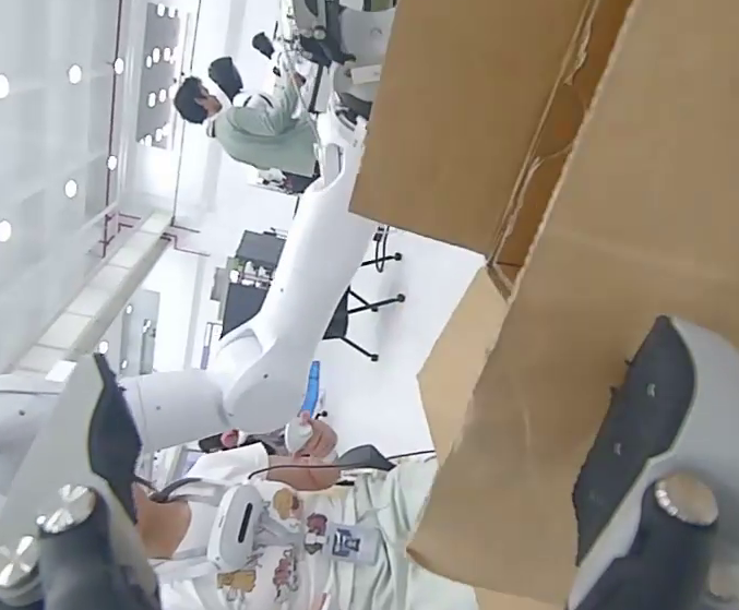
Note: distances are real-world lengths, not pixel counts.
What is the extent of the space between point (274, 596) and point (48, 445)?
98.9cm

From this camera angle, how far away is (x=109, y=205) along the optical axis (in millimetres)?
6645

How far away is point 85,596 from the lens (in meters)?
0.06

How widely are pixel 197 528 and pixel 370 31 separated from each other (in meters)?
0.90

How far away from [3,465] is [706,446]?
59.6cm

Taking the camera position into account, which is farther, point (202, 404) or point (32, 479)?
point (202, 404)

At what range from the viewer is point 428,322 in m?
2.66

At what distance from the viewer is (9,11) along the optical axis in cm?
463.1

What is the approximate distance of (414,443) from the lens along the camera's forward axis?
8.176 ft

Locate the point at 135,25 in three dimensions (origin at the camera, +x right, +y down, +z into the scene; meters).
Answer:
(-2.791, -3.320, 6.154)

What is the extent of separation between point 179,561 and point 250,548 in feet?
0.42

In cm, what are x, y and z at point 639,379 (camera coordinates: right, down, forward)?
(5.0, 1.4, 9.4)

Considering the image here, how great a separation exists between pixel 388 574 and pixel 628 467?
0.99 meters

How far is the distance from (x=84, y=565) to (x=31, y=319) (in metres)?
6.67

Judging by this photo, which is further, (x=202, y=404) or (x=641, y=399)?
(x=202, y=404)

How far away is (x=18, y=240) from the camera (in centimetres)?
534.1

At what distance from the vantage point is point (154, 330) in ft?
20.56

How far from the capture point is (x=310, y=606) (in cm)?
93.8

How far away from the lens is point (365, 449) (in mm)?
1186

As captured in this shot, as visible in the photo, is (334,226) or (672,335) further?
(334,226)

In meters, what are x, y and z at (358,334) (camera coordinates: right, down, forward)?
(-0.105, 0.213, 3.889)
